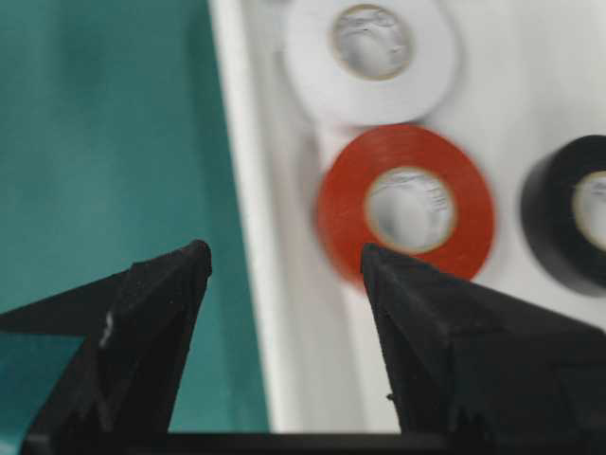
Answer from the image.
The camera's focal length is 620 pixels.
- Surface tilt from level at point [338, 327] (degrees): 0
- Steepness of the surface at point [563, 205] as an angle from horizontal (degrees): 1
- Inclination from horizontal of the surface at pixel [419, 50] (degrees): 4
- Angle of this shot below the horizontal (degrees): 73
